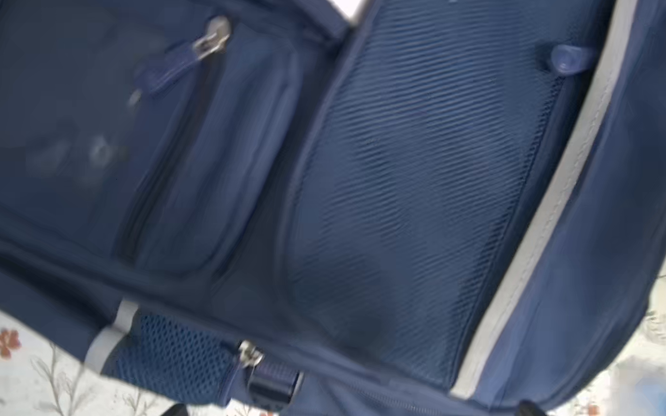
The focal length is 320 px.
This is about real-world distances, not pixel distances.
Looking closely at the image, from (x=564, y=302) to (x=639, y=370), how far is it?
0.772 ft

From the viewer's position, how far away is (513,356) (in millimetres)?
133

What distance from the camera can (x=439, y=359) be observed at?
12.9cm

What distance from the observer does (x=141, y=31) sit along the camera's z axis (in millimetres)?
156

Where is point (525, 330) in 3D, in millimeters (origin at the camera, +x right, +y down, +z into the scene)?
(85, 51, 134)

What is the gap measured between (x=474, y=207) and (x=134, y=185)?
14.3 centimetres

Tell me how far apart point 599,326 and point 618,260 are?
3.0cm

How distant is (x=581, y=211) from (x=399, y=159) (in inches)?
3.48

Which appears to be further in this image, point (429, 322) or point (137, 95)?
point (137, 95)

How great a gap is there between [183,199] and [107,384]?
6.68 inches

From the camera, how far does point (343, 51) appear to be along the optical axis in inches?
5.62

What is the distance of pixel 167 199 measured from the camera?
5.25 inches

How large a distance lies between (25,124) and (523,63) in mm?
227

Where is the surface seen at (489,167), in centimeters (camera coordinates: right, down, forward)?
(7.1, -1.7, 14.4)

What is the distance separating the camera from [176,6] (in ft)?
0.515

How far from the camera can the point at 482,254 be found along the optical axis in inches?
5.31

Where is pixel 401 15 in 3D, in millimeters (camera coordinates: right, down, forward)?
(30, -77, 145)

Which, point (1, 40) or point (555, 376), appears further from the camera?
point (1, 40)

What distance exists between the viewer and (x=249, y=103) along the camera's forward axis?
0.142m

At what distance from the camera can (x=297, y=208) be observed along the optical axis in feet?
0.416
